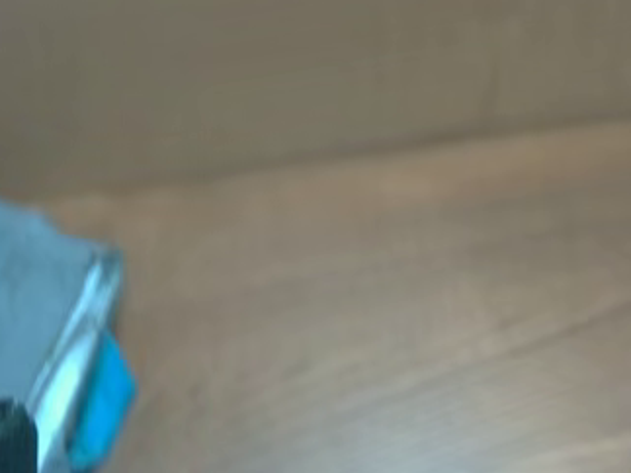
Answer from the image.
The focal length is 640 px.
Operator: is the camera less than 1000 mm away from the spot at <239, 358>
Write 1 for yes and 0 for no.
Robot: 1
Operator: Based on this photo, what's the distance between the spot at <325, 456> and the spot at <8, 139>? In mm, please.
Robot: 395 mm.
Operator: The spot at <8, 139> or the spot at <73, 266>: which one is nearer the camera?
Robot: The spot at <73, 266>.
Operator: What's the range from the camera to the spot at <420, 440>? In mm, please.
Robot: 477 mm.
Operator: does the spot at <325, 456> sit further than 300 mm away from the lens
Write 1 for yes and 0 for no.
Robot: 1
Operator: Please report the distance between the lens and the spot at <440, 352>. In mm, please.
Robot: 538 mm.
